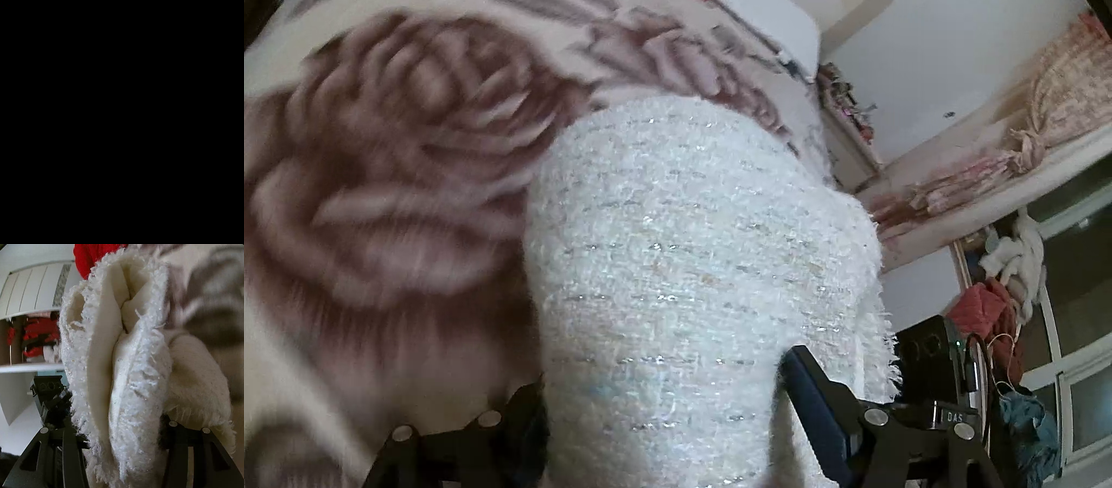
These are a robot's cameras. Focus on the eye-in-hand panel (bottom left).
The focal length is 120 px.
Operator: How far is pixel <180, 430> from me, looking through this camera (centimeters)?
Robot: 6.7 centimeters.
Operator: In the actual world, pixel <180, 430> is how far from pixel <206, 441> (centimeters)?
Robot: 2.2 centimeters.
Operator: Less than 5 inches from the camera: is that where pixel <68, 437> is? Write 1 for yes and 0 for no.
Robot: 1
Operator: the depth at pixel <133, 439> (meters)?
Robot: 0.053 meters.
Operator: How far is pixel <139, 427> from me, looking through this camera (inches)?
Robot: 2.1 inches.
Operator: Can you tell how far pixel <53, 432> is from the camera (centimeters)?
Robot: 6.7 centimeters.
